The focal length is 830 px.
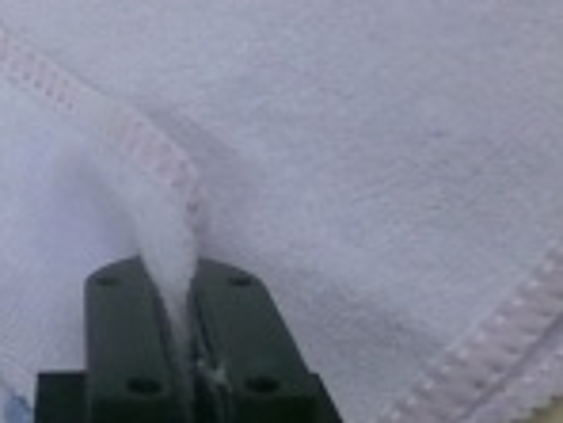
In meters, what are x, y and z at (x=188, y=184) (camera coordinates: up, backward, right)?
(0.004, -0.120, -0.014)

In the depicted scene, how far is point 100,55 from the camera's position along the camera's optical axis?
0.502 ft

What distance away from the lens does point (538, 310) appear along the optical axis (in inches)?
4.03

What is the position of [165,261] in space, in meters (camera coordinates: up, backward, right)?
(-0.007, -0.109, -0.015)

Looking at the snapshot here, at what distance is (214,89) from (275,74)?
1.0cm

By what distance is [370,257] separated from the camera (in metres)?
0.11

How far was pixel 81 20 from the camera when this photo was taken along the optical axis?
6.26 inches

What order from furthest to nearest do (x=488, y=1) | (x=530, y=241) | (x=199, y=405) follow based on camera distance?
1. (x=488, y=1)
2. (x=530, y=241)
3. (x=199, y=405)

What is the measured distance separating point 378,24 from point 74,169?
5.3 cm

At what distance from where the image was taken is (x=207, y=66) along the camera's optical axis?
0.14 m

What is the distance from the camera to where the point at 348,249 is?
11.6cm

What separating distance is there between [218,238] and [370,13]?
0.05 m

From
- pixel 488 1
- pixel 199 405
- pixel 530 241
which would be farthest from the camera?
pixel 488 1

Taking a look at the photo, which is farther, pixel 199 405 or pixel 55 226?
pixel 55 226

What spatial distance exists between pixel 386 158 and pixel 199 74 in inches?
1.50

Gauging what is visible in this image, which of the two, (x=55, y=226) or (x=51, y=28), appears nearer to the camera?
(x=55, y=226)

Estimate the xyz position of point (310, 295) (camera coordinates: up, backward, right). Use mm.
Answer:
(-11, -113, 3)

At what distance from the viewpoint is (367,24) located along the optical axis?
0.14m

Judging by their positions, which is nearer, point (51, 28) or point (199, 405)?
point (199, 405)

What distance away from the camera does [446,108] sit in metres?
0.13

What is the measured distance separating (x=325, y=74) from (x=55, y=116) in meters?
0.04

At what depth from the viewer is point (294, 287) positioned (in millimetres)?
115

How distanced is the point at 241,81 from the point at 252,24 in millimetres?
12
